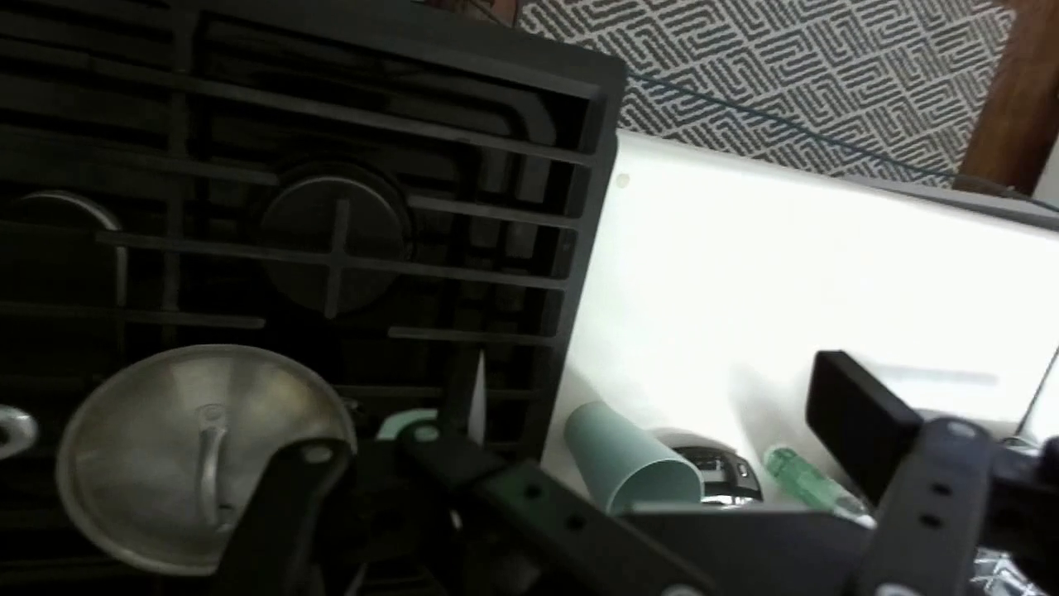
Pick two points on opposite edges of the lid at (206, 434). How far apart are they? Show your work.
Actual span ≈ 18.3 cm
Opposite edges: (88, 537), (292, 360)
Span in pixels = √((292 - 88)² + (537 - 360)²) = 270 px
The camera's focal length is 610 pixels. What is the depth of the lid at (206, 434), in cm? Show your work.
Depth = focal length × actual span / span in pixels = 610 × 18.3 / 270 = 41.3 cm
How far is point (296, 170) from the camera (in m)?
0.442
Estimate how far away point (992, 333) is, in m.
0.761
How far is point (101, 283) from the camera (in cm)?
41.2
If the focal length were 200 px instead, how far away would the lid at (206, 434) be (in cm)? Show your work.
Depth = focal length × actual span / span in pixels = 200 × 18.3 / 270 = 13.6 cm
